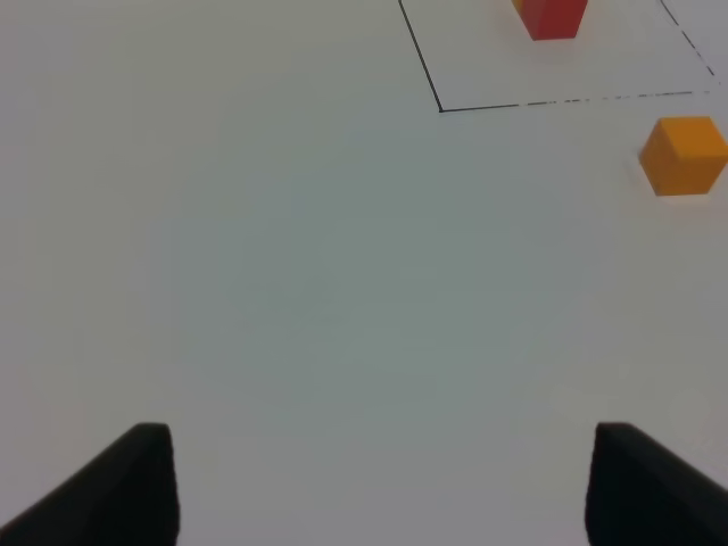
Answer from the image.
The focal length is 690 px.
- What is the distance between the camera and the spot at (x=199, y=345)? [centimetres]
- 37.5 cm
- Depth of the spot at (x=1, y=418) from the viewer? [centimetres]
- 34.2 cm
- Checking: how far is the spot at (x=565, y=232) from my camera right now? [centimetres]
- 44.3 cm
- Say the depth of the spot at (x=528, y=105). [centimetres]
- 52.1 cm
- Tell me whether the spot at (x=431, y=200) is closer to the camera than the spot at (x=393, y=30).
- yes
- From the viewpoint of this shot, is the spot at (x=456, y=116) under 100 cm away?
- yes
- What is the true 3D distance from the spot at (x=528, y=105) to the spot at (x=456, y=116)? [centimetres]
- 5.8 cm
